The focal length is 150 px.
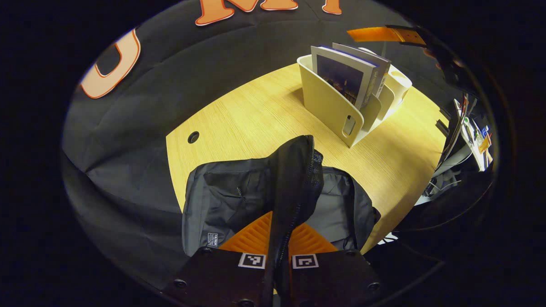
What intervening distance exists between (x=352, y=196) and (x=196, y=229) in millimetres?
370

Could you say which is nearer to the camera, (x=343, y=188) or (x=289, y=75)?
(x=343, y=188)

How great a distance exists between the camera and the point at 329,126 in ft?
1.311

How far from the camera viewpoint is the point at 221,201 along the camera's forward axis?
31.0 centimetres

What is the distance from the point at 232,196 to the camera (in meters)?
0.318

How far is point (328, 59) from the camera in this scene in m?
0.244

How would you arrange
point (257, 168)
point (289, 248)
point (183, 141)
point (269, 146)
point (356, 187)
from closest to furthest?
point (289, 248) → point (356, 187) → point (257, 168) → point (269, 146) → point (183, 141)

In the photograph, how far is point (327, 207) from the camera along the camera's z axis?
29.9 centimetres

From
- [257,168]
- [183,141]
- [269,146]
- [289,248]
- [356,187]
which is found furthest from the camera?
[183,141]

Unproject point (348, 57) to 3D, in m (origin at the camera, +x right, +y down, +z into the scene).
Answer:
(0.144, -0.213, 0.196)

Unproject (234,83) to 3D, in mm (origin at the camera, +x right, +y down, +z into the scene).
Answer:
(-167, -346, 546)

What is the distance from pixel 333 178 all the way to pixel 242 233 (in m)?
0.270

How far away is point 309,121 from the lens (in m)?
0.437

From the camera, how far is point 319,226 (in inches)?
11.04

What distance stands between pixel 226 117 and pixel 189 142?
0.596 ft

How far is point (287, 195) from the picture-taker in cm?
12.7

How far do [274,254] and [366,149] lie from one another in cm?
39.9

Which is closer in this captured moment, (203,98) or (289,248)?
(289,248)

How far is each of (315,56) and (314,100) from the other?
0.150m

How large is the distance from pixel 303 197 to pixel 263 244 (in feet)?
0.191

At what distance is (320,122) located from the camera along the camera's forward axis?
428mm

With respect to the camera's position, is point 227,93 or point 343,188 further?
point 227,93

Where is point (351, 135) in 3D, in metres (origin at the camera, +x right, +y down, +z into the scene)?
(0.199, -0.053, 0.329)
